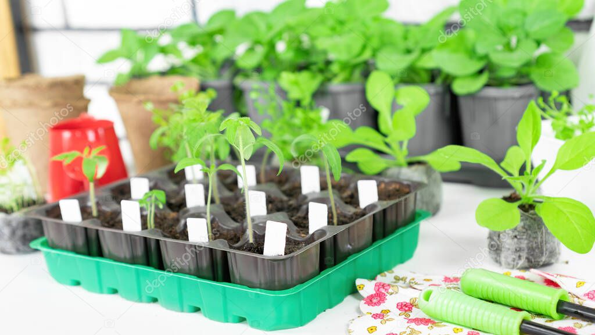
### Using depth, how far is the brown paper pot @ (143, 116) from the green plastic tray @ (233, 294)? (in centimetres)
roughly 28 cm

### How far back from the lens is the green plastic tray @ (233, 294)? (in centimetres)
The green plastic tray @ (233, 294) sits about 55 cm away.

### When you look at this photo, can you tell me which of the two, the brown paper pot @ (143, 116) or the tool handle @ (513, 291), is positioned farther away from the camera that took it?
Probably the brown paper pot.

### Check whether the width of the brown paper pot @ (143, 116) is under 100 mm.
yes

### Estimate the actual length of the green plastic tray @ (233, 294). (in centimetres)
My estimate is 21 cm.

